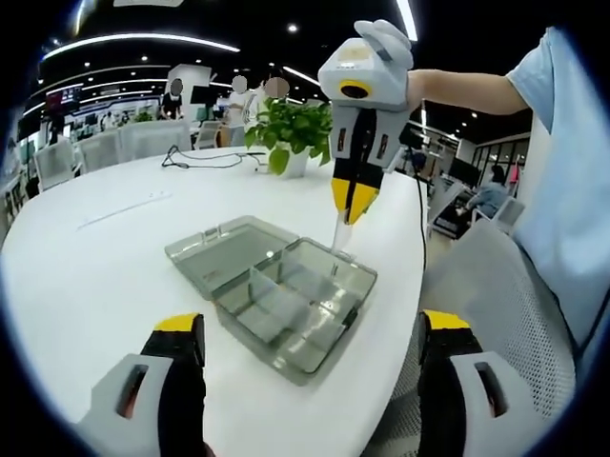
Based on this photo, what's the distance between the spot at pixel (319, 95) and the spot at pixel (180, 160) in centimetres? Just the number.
522.1
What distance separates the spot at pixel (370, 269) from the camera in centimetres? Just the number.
24.1
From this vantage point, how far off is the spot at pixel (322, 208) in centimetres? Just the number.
50.9
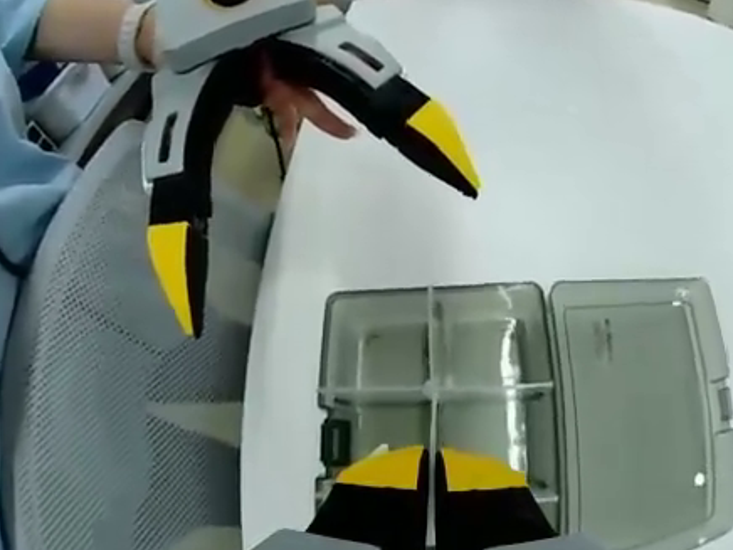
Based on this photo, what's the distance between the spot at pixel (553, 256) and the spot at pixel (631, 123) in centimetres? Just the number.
18.6
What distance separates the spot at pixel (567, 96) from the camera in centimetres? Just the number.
28.1
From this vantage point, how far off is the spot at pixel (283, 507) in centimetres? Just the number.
19.1
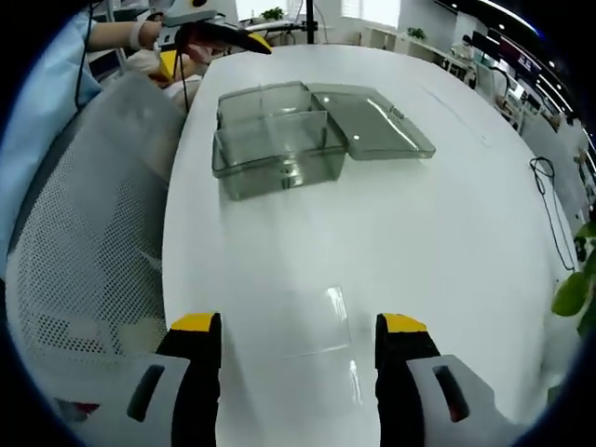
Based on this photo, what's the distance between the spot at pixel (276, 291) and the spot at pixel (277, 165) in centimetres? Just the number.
9.8
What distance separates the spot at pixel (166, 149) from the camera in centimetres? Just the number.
24.4
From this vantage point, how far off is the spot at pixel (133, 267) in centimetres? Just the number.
14.2
